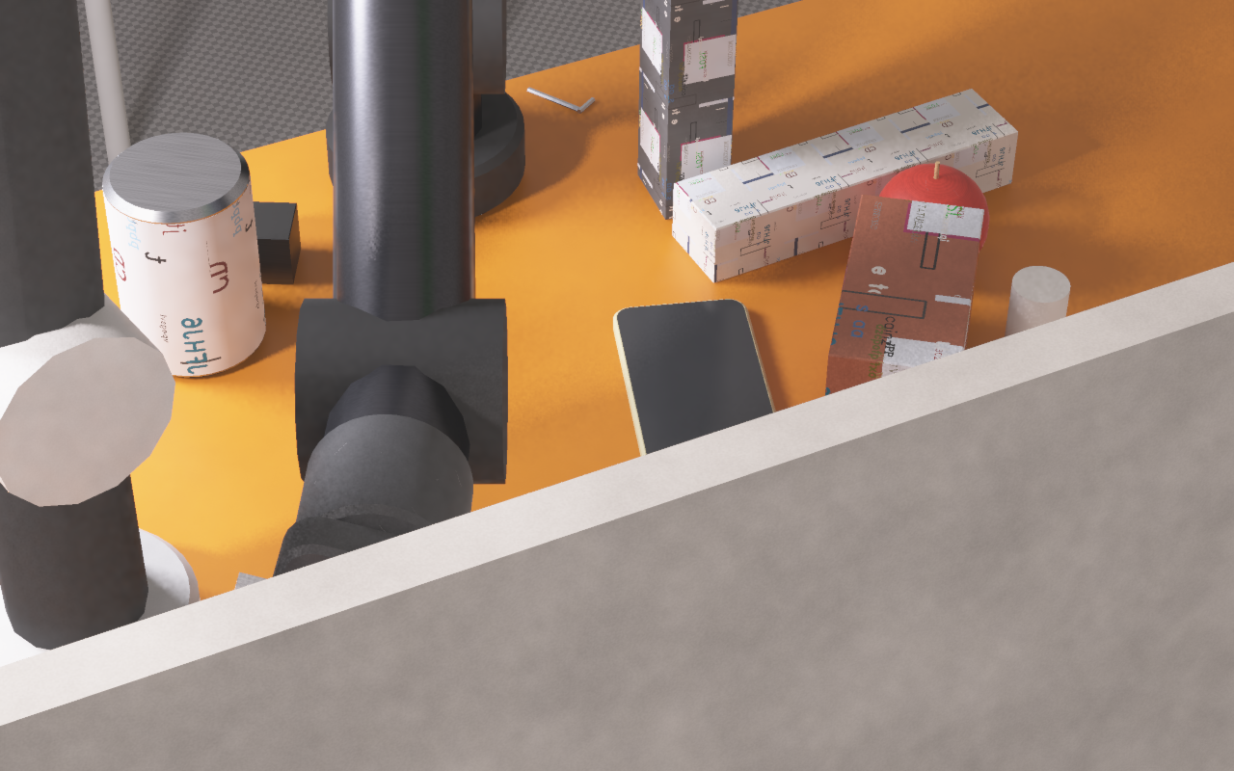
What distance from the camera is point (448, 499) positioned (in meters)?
1.118

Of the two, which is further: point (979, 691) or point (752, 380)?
point (752, 380)

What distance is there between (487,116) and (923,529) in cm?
73.5

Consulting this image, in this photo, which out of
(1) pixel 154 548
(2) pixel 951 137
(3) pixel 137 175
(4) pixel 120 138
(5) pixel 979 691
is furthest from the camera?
(4) pixel 120 138

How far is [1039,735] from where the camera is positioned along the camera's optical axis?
0.916m

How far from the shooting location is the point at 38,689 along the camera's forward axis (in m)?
0.696

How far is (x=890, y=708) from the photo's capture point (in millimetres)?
865

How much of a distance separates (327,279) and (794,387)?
26.5 cm

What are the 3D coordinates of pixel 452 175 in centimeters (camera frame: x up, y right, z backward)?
(9.7, -7.6, -122.0)

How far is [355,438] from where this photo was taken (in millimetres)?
1132

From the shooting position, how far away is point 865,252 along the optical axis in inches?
52.81

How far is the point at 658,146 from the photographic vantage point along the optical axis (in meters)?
1.467

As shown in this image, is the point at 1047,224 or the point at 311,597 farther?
the point at 1047,224

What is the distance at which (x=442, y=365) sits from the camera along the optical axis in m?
1.184

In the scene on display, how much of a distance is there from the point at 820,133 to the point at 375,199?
0.415 meters

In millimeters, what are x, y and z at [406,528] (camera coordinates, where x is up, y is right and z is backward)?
(-59, -87, -1092)

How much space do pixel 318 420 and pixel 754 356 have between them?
29.2 centimetres
